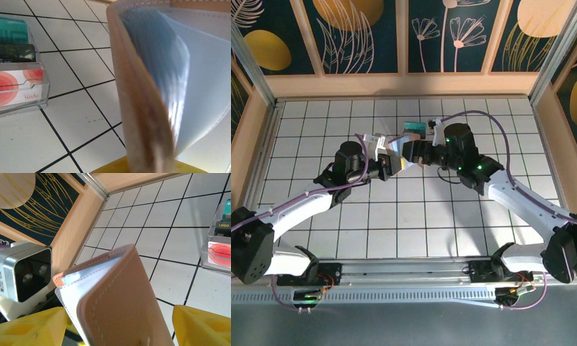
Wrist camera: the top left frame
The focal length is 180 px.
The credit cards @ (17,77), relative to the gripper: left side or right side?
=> Left
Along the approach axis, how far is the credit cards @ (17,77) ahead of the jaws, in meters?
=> 0.161 m
